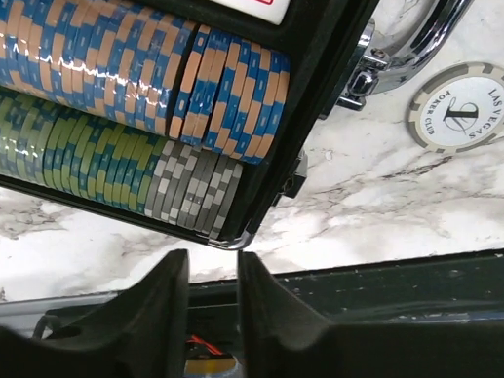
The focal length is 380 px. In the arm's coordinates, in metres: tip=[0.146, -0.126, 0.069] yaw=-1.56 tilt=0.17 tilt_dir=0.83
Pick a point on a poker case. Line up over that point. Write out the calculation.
Poker case: pixel (331, 5)
Where the gripper would land: (217, 234)
Gap right in the image: about 0.031 m
Gap up in the image: about 0.088 m
Image right, in the arm's axes = (cos(yaw), sin(yaw)) = (cos(-1.56), sin(-1.56)) = (0.011, -1.000)
Image up, in the arm's axes = (-sin(yaw), cos(yaw)) = (1.000, 0.011)
Move = gap right * image right + gap up * image up = 0.031 * (0.011, -1.000) + 0.088 * (1.000, 0.011) = (0.088, -0.030) m
New position = tip + move = (0.146, -0.126) + (0.088, -0.030) = (0.234, -0.156) m
Length of the move = sqrt(0.088^2 + (-0.030)^2) = 0.093 m
Already lined up (within 0.02 m)? 0.093 >= 0.02, so no
